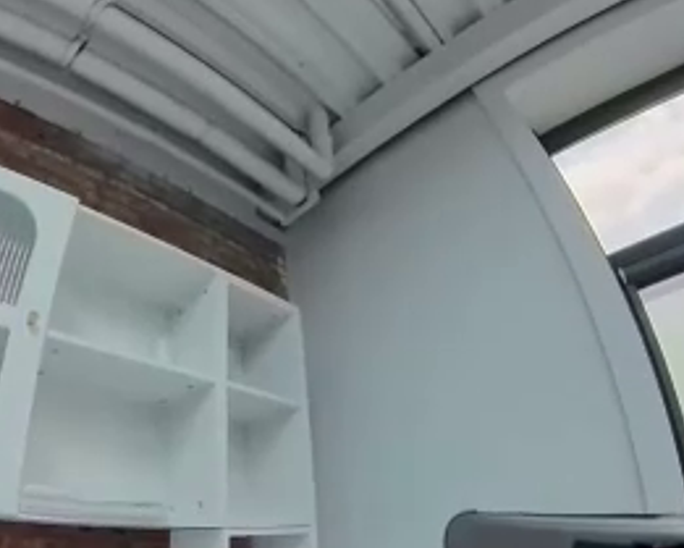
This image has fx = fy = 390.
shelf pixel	(85, 394)
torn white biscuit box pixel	not in this picture
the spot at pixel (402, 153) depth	177 centimeters
